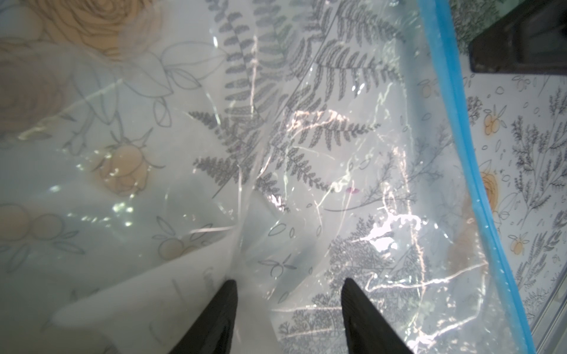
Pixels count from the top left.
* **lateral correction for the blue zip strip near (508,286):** right
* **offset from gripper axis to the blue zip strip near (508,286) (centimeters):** 18.8 right, 6.7 down
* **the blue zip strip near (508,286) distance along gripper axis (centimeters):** 4.8
